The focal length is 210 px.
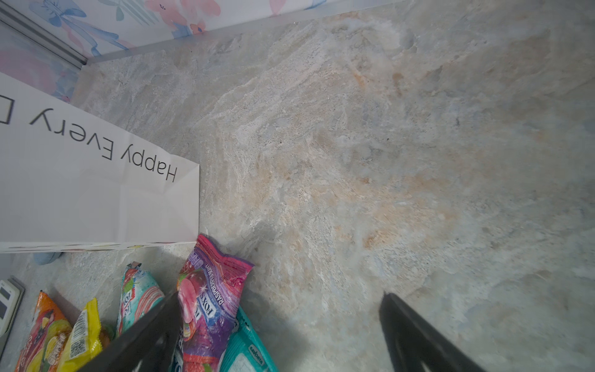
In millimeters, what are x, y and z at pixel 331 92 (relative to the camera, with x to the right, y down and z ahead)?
(62, -115, 274)

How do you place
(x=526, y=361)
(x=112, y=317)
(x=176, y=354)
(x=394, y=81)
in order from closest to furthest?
1. (x=176, y=354)
2. (x=526, y=361)
3. (x=394, y=81)
4. (x=112, y=317)

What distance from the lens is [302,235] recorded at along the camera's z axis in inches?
9.75

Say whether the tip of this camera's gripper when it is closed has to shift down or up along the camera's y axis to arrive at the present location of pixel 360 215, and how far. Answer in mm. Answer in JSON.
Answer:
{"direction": "up", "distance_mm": 21}

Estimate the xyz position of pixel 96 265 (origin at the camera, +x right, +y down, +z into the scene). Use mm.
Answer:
(-329, 130, 365)

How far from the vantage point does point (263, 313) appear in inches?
9.65

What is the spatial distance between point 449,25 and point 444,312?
0.28m

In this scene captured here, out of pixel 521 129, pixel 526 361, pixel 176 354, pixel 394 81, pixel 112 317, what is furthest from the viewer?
pixel 112 317

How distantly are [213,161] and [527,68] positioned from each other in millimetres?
372

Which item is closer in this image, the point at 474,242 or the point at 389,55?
the point at 474,242

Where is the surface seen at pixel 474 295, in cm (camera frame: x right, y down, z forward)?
(16.8, 8.9, 18.3)

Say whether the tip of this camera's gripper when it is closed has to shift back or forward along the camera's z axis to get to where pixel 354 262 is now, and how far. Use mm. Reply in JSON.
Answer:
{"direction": "forward", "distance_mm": 127}

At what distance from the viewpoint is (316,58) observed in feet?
0.96

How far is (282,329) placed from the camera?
0.23m

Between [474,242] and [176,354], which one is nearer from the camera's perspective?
[176,354]

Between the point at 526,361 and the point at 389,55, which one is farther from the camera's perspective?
the point at 389,55

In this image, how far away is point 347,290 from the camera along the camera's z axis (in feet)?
0.72

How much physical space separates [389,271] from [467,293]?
0.06 m

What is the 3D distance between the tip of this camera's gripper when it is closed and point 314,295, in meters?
0.15

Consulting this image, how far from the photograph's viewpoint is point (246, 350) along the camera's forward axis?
0.22 metres

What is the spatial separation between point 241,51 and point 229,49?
2.7cm

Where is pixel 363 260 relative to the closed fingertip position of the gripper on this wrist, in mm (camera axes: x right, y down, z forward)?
(83, 23, 124)

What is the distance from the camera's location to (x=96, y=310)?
11.09 inches

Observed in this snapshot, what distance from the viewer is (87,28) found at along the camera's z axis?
474mm

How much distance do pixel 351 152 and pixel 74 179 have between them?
0.28 meters

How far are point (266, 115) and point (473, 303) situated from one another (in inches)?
11.72

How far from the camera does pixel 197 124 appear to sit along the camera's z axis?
35.0 cm
